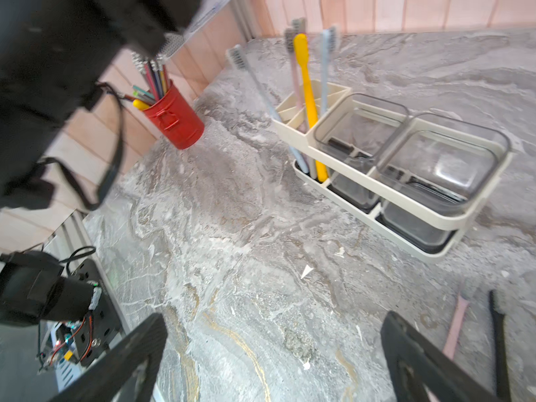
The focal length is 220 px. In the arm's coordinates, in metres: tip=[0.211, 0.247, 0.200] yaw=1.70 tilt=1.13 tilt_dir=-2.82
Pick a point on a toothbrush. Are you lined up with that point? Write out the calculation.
Toothbrush: pixel (300, 41)
Where the gripper would land, going straight down: (343, 354)
Error right in the picture ~ 0.025 m, after correcting for the viewing angle (in raw pixels, the point is left of the landing spot)
Error up in the picture ~ 0.226 m
Picture right, in the arm's axes = (cos(yaw), sin(yaw)) = (cos(1.70), sin(1.70)) = (-0.129, 0.992)
Picture up, in the arm's axes = (-sin(yaw), cos(yaw)) = (-0.992, -0.129)
Move = error right * picture right + error up * picture up = 0.025 * (-0.129, 0.992) + 0.226 * (-0.992, -0.129) = (-0.227, -0.004) m
Target = tip + move = (0.211, 0.247) + (-0.227, -0.004) = (-0.016, 0.243) m
Distance to move = sqrt((-0.227)**2 + (-0.004)**2) = 0.227 m
Lined up (within 0.02 m)? 0.227 >= 0.02, so no
